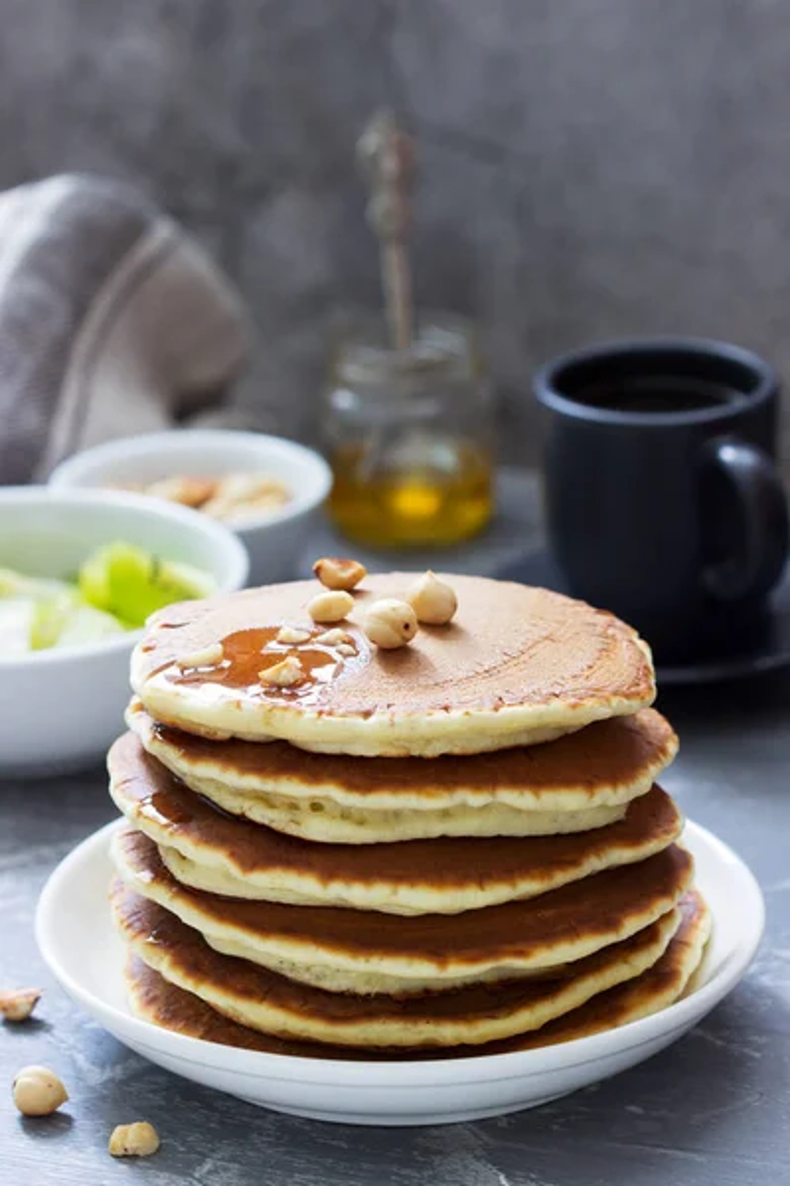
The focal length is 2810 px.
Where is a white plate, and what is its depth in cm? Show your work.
Location: (356, 1080)
Opposite edges: (72, 997), (717, 1003)
Size in the image = √((717 − 72)² + (1003 − 997)²) = 645 px
Physical size ≈ 14.3 cm
Distance from the camera = focal length × physical size / size in the image = 2810 × 14.3 / 645 = 62.3 cm
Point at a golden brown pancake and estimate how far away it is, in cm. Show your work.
Location: (553, 1032)
Opposite edges: (139, 1016), (688, 981)
Size in the image = √((688 − 139)² + (1016 − 981)²) = 550 px
Physical size ≈ 12.6 cm
Distance from the camera = focal length × physical size / size in the image = 2810 × 12.6 / 550 = 64.4 cm
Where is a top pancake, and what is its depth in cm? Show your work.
Location: (405, 688)
Opposite edges: (133, 673), (650, 669)
Size in the image = √((650 − 133)² + (673 − 669)²) = 517 px
Physical size ≈ 11.6 cm
Distance from the camera = focal length × physical size / size in the image = 2810 × 11.6 / 517 = 63.0 cm
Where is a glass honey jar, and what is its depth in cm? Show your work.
Location: (409, 433)
Opposite edges: (413, 544), (423, 317)
Size in the image = √((423 − 413)² + (544 − 317)²) = 227 px
Physical size ≈ 8.0 cm
Distance from the camera = focal length × physical size / size in the image = 2810 × 8.0 / 227 = 99.0 cm
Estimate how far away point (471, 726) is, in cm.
61.0
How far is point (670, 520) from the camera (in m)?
0.829
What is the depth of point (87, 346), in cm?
100.3
